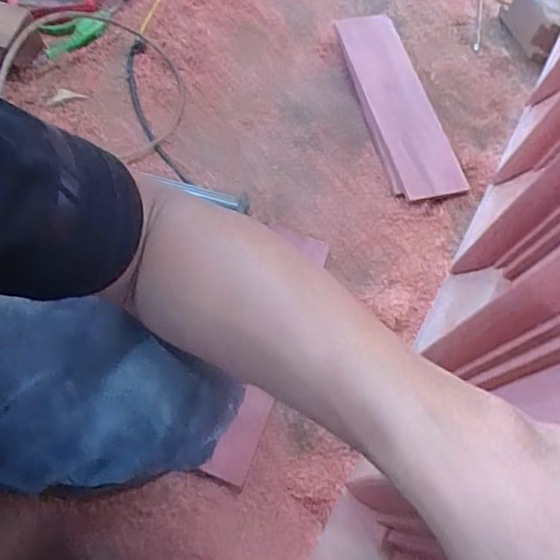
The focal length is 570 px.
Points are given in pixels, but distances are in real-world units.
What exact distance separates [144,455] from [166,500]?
0.354 m

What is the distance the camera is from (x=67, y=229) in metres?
0.273

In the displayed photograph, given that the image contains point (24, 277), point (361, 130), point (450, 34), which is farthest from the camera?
point (450, 34)

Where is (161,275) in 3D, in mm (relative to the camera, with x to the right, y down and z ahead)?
(-65, -3, 306)

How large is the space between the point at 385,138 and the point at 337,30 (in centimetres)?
22.0

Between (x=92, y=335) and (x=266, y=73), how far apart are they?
694 millimetres

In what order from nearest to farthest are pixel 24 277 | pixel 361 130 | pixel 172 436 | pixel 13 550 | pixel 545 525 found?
pixel 545 525 → pixel 24 277 → pixel 172 436 → pixel 13 550 → pixel 361 130

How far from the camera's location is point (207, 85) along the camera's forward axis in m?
0.908

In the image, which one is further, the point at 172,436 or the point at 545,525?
the point at 172,436

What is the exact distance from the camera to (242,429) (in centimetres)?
70.2

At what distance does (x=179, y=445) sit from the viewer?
1.180 ft

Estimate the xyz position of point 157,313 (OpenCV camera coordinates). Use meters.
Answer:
(-0.070, 0.019, 0.321)

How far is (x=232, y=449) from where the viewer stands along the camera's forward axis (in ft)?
2.271

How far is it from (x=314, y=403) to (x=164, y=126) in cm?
71.6

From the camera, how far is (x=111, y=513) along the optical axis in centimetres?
66.5

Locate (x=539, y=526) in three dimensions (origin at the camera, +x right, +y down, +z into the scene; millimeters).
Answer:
(90, 86, 201)

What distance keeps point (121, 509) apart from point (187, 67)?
2.173ft

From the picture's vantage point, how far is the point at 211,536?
658 millimetres

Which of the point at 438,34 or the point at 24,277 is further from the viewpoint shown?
the point at 438,34

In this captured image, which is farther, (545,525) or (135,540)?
(135,540)

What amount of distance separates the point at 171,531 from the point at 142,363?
0.395 m

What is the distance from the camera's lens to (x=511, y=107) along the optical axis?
3.039ft

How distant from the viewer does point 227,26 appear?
3.168 feet
